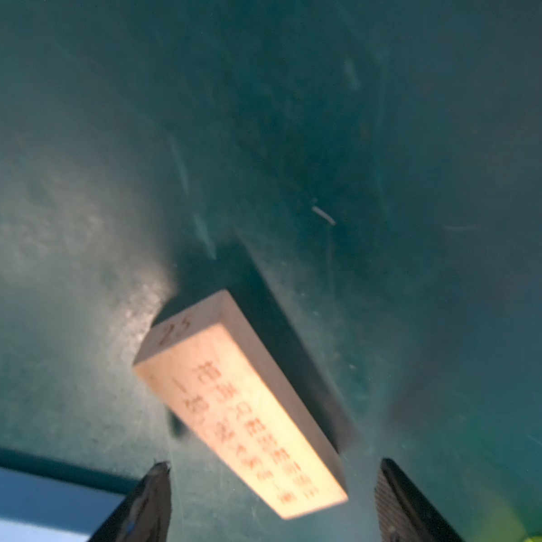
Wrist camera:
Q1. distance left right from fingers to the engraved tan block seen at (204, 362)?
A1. 0.017 meters to the left

